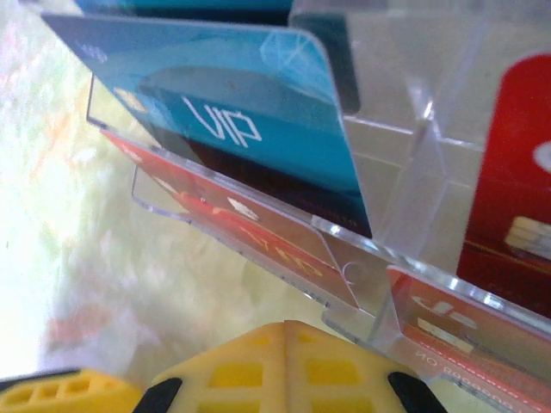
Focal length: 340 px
> Okay, point x=122, y=208 versus point x=348, y=349: which one's closer to the camera?
Point x=348, y=349.
> Give me the depth of point x=18, y=334.
Approximately 26.0 centimetres.
> Not the pixel distance, the real one: how far is point x=27, y=124 from point x=91, y=374?
Approximately 21.6 centimetres.
> Estimate the camera's range to point x=266, y=313.
Approximately 12.6 centimetres.
> In this picture, how far from the camera is point x=27, y=124?
Approximately 27.2 centimetres.
> At what distance from the camera does point x=91, y=374 appear?
Approximately 16.6 centimetres.
> What's the 3D distance point x=122, y=208 to point x=18, y=334?
Approximately 17.1 centimetres.
> From where this photo was taken, how far away is point x=435, y=381?
Approximately 9.1 centimetres.
